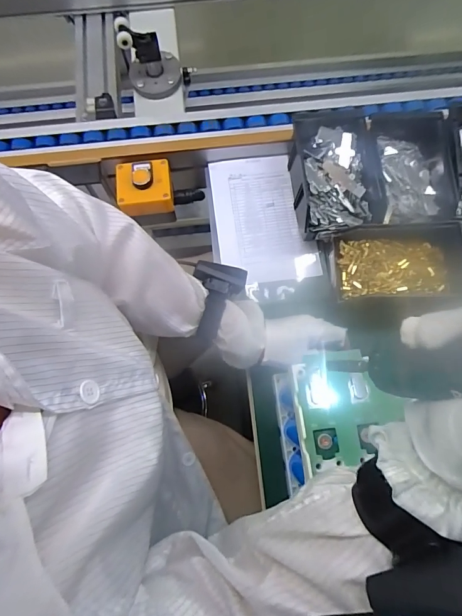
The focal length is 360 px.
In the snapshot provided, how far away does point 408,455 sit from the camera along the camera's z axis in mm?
222

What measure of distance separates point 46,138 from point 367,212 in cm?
50.5

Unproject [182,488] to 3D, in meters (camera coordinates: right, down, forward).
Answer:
(-0.069, 0.256, 0.511)

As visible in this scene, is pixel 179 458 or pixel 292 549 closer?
pixel 292 549

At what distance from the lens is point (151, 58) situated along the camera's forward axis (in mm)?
656

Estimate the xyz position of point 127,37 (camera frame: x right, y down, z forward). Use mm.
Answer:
(-177, -465, 619)

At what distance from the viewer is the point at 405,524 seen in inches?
8.45

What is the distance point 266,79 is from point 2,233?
39.72 inches

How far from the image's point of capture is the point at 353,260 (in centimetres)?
50.3

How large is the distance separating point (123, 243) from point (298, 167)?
1.044 ft

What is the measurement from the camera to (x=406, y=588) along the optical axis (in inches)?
7.96

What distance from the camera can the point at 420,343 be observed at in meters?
0.209

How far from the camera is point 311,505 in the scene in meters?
0.257

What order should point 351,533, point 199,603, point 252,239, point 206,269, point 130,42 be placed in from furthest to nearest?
point 130,42 → point 252,239 → point 206,269 → point 199,603 → point 351,533

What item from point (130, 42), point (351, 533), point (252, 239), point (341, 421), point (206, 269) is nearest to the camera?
point (351, 533)

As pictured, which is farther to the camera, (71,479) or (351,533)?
(71,479)

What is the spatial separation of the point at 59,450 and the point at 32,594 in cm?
10.8

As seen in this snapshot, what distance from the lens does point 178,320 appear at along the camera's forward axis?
1.448ft

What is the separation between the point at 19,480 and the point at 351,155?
1.766 ft

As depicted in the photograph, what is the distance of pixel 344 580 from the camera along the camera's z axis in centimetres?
22.9

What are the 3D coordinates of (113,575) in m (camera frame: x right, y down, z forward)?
(-0.083, 0.188, 0.254)

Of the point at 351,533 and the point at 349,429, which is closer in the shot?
the point at 351,533

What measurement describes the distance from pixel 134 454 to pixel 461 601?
24.3 cm
